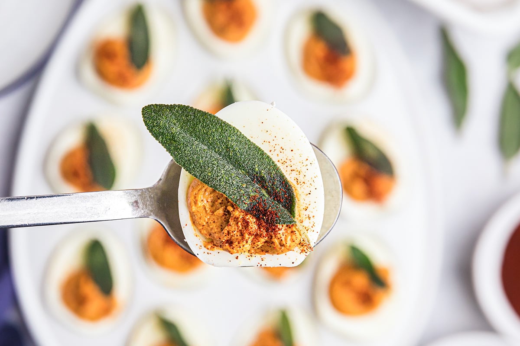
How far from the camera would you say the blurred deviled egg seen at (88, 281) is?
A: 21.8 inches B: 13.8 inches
B
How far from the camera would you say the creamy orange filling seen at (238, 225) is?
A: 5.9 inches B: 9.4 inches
B
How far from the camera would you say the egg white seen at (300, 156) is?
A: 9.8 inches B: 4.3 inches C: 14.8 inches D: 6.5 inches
A
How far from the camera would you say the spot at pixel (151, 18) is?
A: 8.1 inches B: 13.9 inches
B
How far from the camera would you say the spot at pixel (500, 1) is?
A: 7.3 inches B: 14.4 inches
B
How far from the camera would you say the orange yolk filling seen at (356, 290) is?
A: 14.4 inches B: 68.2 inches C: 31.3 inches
A
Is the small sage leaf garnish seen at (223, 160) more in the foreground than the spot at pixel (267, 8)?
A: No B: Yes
B
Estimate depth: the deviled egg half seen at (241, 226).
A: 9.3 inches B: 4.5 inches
A
